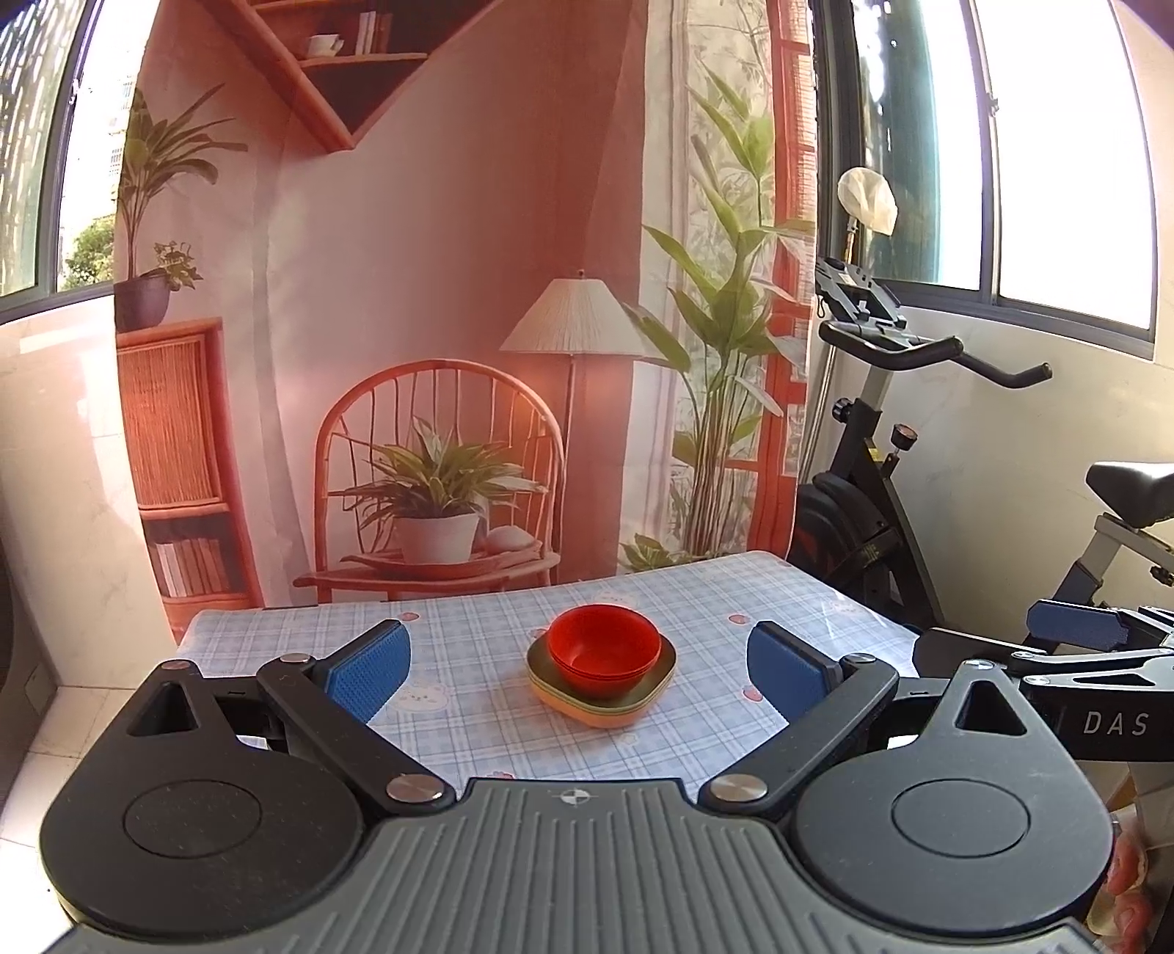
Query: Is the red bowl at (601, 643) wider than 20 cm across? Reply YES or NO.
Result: NO
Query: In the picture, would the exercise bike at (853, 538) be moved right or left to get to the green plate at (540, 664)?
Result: left
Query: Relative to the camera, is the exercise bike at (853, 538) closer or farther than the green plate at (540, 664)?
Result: farther
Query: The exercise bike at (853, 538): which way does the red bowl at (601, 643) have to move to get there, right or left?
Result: right
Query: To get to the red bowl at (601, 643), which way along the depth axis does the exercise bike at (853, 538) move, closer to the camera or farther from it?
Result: closer
